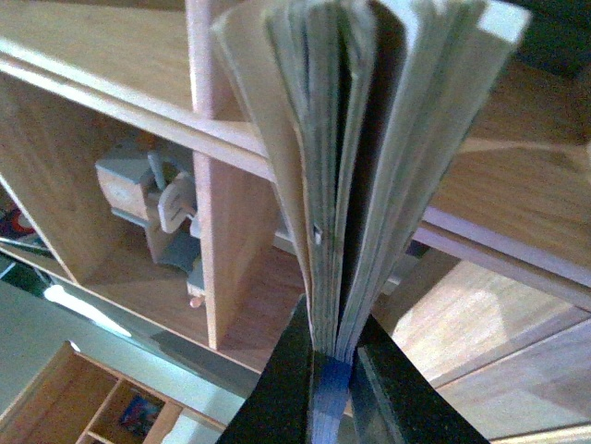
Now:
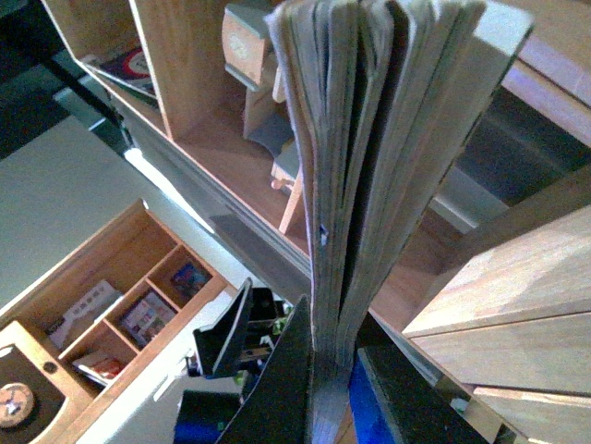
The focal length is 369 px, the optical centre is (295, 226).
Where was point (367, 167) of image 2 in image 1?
on the gripper
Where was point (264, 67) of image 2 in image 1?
[148, 206]
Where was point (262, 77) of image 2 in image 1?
[149, 213]
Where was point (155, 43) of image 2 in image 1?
[35, 205]
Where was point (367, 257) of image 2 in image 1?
moved
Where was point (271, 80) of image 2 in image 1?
[157, 216]
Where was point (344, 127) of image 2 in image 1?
moved
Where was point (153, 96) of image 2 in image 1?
[46, 249]
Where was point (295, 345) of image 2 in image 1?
on the gripper
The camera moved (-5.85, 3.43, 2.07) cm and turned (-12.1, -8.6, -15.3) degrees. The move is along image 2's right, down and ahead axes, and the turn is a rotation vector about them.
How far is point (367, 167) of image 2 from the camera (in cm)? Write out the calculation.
Same point in image 1: it moves with the camera, so can't triangulate
Depth ≈ 6.6 cm
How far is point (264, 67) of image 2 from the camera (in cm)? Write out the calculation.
Same point in image 1: (148, 206)
Lens distortion: small
Corrected for the turn = (148, 206) rotated by (12.1, 8.6, 15.3) degrees = (224, 98)
Shift in x = 224 - 264 = -40 px
Pixels from centre = 224 - 295 = -71 px
Depth = (focal length * move right - pixels from centre * move ahead) / shift = (369 * (-5.85) - (-71) * 2.07) / (-40) = (-2158.65 - (-146.97)) / (-40) = -2011.68 / (-40) = 50.3 cm
